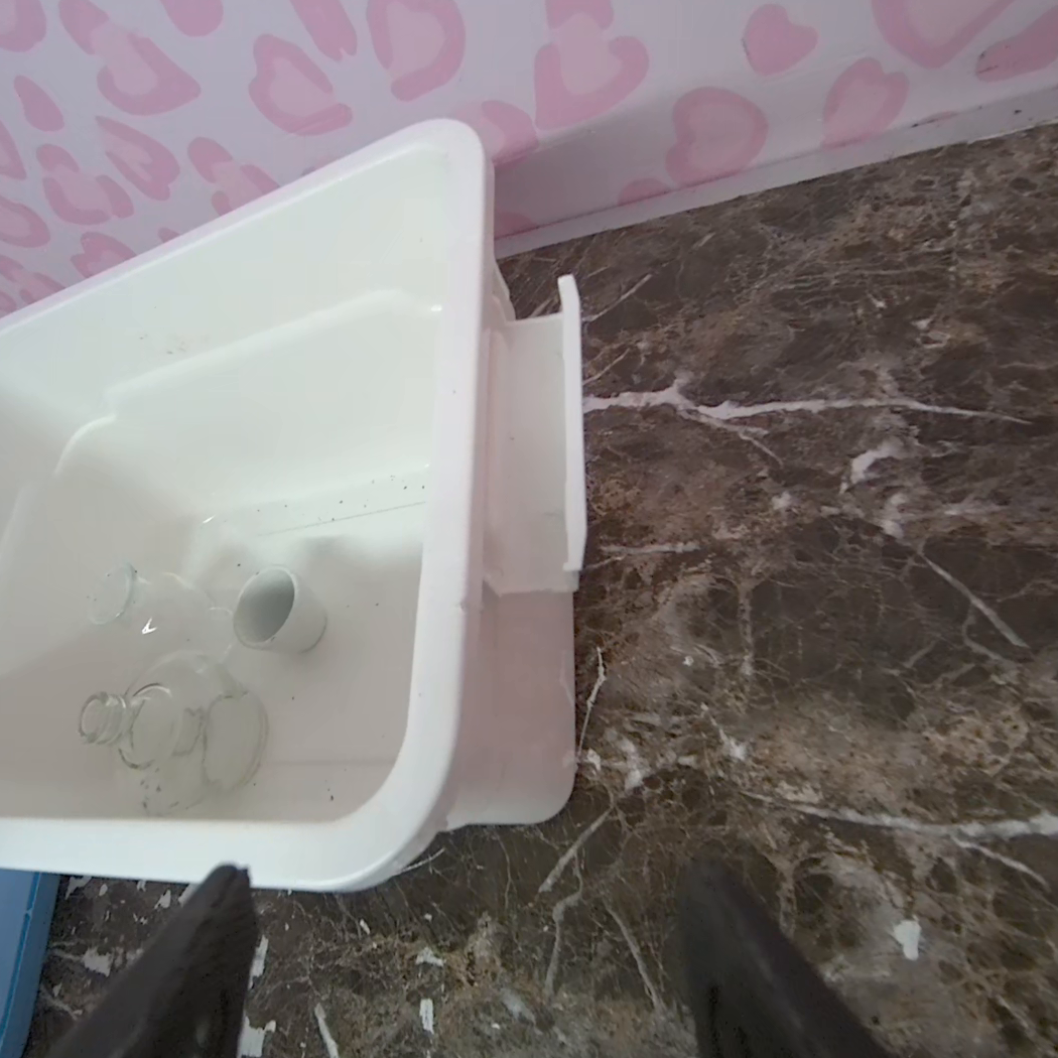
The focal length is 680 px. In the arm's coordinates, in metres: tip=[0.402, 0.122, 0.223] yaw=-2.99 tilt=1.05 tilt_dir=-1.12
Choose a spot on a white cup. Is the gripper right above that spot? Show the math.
White cup: at (275, 616)
Spot straight below the gripper: (705, 912)
Offset right in the image: about -0.199 m
Offset up in the image: about 0.137 m
Image right, in the arm's axes = (cos(yaw), sin(yaw)) = (cos(-2.99), sin(-2.99)) = (-0.989, -0.151)
Image up, in the arm's axes = (-sin(yaw), cos(yaw)) = (0.151, -0.989)
Move = offset right * image right + offset up * image up = -0.199 * (-0.989, -0.151) + 0.137 * (0.151, -0.989) = (0.217, -0.105) m
Goal = tip + move = (0.402, 0.122) + (0.217, -0.105) = (0.619, 0.017) m
Distance to move = sqrt(0.217^2 + (-0.105)^2) = 0.241 m
Lined up (within 0.02 m)? 0.241 >= 0.02, so no
